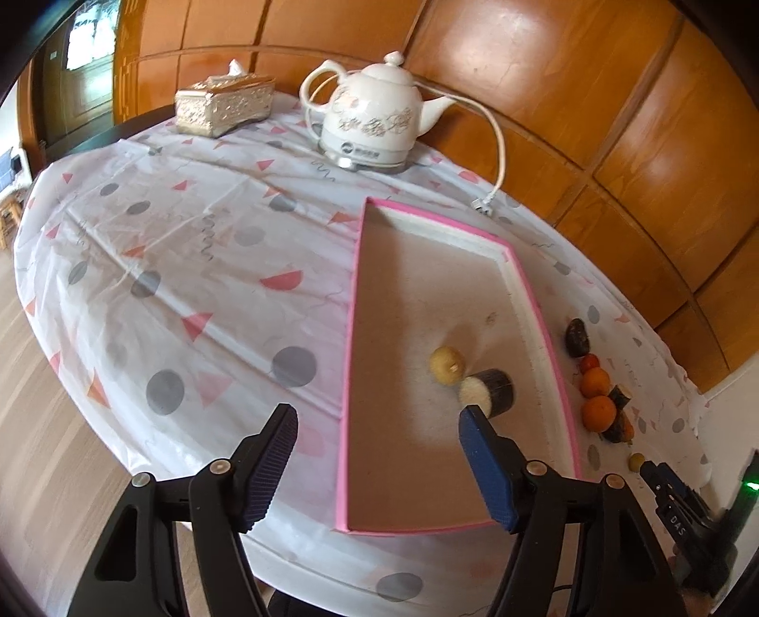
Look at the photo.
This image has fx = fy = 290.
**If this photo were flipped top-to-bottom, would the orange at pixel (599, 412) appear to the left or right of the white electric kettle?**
right

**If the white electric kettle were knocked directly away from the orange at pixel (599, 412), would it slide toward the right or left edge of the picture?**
left

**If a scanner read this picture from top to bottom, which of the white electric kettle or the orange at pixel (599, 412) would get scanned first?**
the white electric kettle

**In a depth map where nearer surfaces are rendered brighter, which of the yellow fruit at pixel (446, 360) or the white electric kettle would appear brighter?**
the yellow fruit

